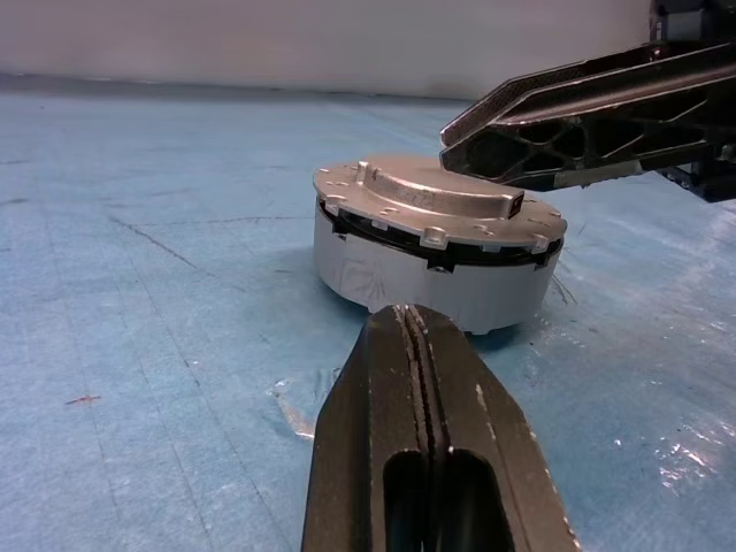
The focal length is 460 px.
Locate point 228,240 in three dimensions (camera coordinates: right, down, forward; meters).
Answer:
(-0.065, -0.019, 0.207)

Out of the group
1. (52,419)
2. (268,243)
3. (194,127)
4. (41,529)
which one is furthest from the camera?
(194,127)

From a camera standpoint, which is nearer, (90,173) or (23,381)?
(23,381)

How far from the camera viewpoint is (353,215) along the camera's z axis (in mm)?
146

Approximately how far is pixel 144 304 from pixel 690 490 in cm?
17.6

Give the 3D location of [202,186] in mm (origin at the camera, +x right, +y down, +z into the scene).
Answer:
(-97, -56, 263)

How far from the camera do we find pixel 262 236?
215mm

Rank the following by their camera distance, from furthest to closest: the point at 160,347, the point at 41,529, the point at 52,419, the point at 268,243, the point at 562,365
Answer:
the point at 268,243
the point at 562,365
the point at 160,347
the point at 52,419
the point at 41,529

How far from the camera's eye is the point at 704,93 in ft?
0.329

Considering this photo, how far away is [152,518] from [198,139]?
0.329 m

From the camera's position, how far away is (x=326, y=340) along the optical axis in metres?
0.153

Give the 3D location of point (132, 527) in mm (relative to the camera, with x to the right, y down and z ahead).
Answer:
(-48, 50, 91)

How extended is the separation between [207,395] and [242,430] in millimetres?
17

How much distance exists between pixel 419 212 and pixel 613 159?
5.7 cm

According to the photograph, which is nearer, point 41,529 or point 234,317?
point 41,529

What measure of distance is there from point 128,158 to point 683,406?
0.331m

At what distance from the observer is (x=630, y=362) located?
169mm

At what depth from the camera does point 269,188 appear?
0.276 meters

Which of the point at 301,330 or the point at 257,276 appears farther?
the point at 257,276

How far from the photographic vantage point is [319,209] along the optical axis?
0.518 feet

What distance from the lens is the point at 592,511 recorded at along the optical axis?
0.363ft

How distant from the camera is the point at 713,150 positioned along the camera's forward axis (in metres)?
0.107

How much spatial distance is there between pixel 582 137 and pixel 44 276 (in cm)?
18.2
